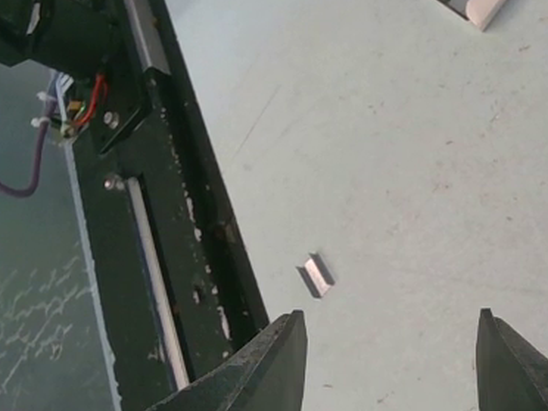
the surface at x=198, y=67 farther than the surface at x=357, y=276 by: 16.3 cm
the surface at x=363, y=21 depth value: 41.5 cm
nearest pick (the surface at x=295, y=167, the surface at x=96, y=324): the surface at x=295, y=167
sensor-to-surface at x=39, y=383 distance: 57.5 cm
